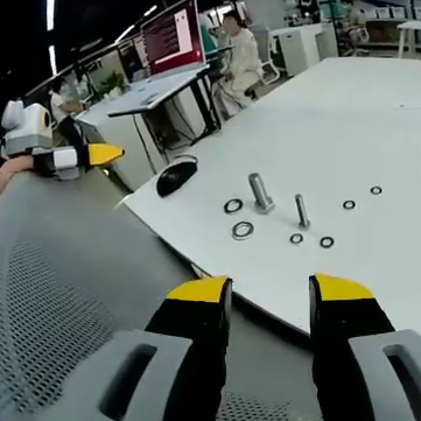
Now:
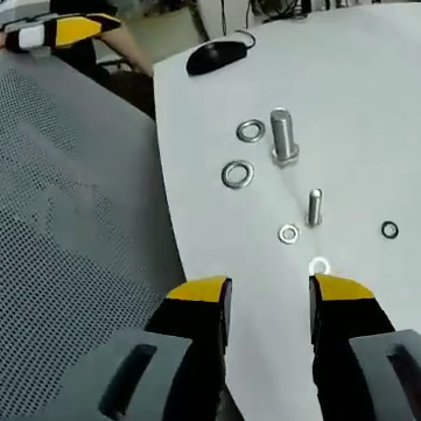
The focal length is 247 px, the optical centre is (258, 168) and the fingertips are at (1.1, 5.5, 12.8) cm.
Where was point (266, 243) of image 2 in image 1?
[284, 250]
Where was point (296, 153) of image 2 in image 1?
[272, 201]
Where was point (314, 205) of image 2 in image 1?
[301, 209]
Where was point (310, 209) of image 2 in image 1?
[300, 214]
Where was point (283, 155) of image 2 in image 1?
[264, 206]
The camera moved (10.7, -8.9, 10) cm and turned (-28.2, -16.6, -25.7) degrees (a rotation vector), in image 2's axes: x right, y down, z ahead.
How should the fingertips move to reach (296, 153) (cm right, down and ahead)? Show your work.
Match in image 1: (272, 201)
Lens distortion: small
Without the rotation = (272, 201) rotated by (28.2, 16.6, 25.7) degrees = (360, 98)
Shift in x = 360 - 296 = 64 px
Pixels from centre = 360 - 258 = 102 px
Depth = (focal length * move right - pixels from centre * move ahead) / shift = (247 * 10.7 - 102 * 10) / 64 = (2642.9 - 1020) / 64 = 1622.9 / 64 = 25.4 cm
Right of the camera = (x - centre x) * depth / focal length = (296 - 258) * 25.4 / 247 = 3.9 cm
Down from the camera = (y - centre y) * depth / focal length = (153 - 168) * 25.4 / 247 = -1.5 cm
Offset = (right, down, depth) - fingertips = (3.9, -1.5, 25.4) - (1.1, 5.5, 12.8) = (2.8, -7.0, 12.6) cm
Would the fingertips close on that exact spot? no
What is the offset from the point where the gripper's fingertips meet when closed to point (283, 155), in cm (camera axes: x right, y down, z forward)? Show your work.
Match in image 1: (264, 206)
Lens distortion: small
Without the rotation = (264, 206) rotated by (28.2, 16.6, 25.7) degrees = (349, 99)
Shift in x = 349 - 283 = 66 px
Pixels from centre = 349 - 258 = 91 px
Depth = (focal length * move right - pixels from centre * move ahead) / shift = (247 * 10.7 - 91 * 10) / 66 = (2642.9 - 910) / 66 = 1732.9 / 66 = 26.3 cm
Right of the camera = (x - centre x) * depth / focal length = (283 - 258) * 26.3 / 247 = 2.7 cm
Down from the camera = (y - centre y) * depth / focal length = (155 - 168) * 26.3 / 247 = -1.4 cm
Offset = (right, down, depth) - fingertips = (2.7, -1.4, 26.3) - (1.1, 5.5, 12.8) = (1.6, -6.9, 13.5) cm
Would the fingertips close on that exact spot? no
